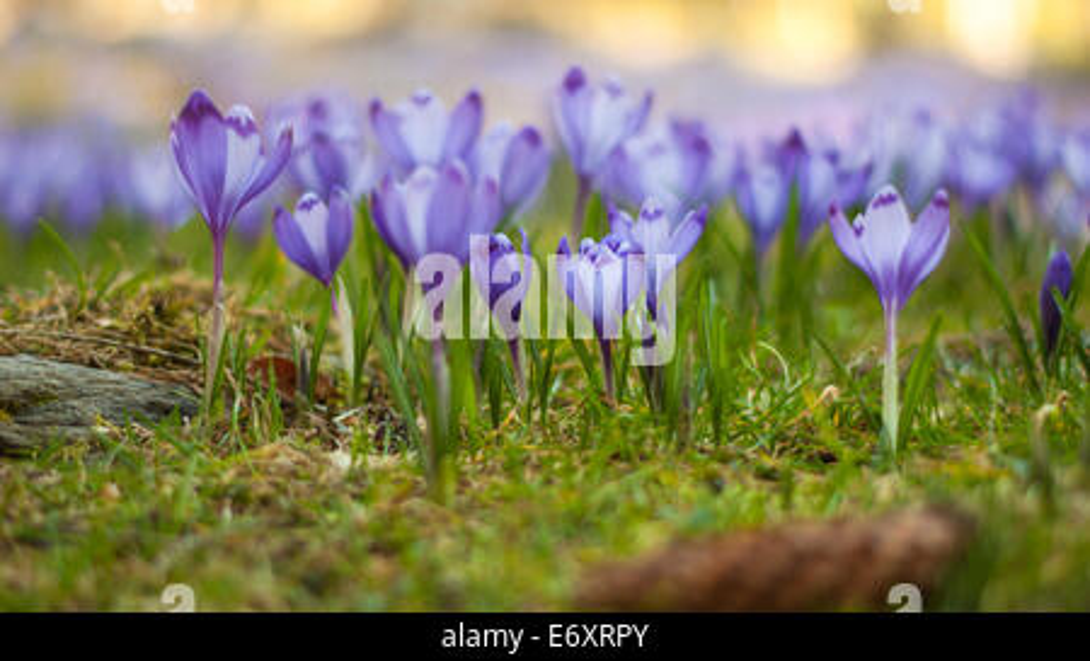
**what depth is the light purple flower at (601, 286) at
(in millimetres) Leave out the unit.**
535

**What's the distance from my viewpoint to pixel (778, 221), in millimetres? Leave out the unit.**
718

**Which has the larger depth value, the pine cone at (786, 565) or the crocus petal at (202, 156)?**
crocus petal

